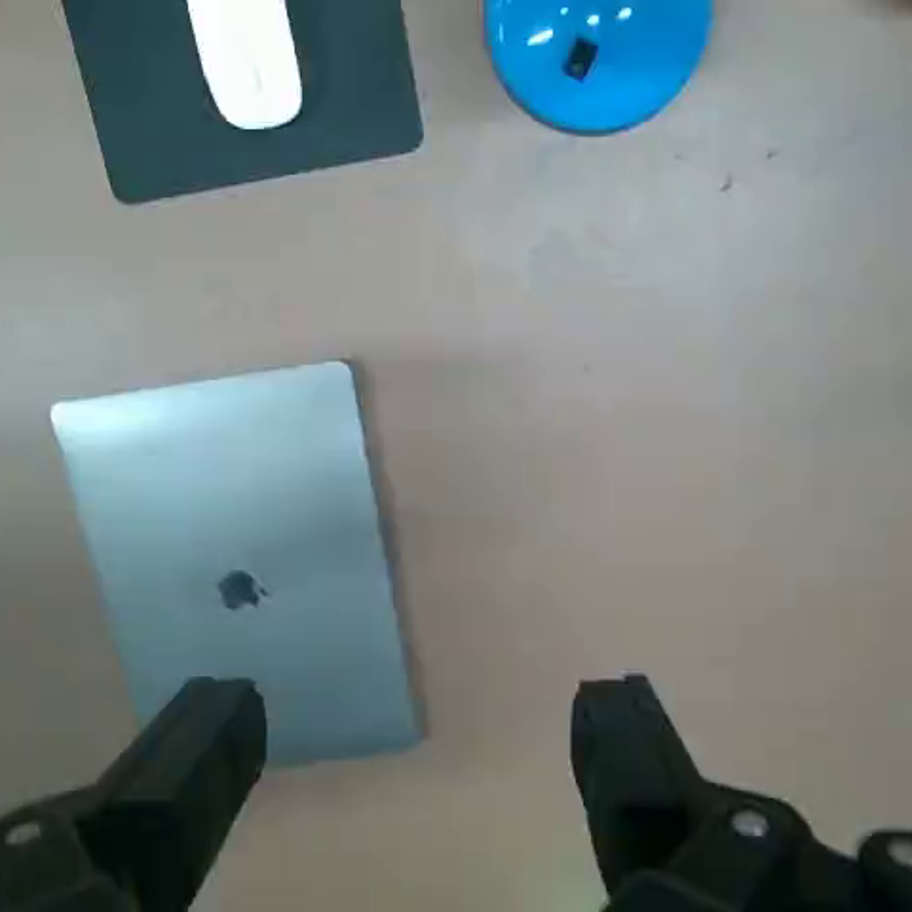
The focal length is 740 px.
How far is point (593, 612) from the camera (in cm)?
54.7
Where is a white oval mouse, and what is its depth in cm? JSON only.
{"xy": [249, 67], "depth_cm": 44.3}
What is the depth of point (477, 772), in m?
0.577
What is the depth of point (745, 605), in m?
0.546
